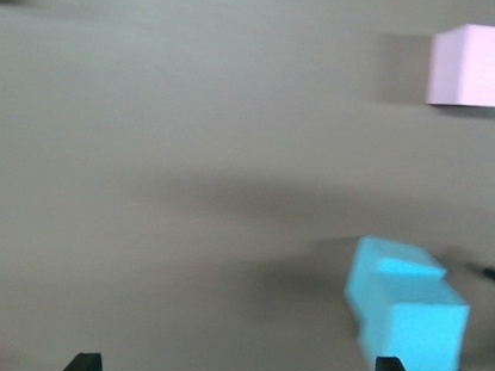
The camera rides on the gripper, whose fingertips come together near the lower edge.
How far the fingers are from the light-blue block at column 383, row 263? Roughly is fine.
248 mm.
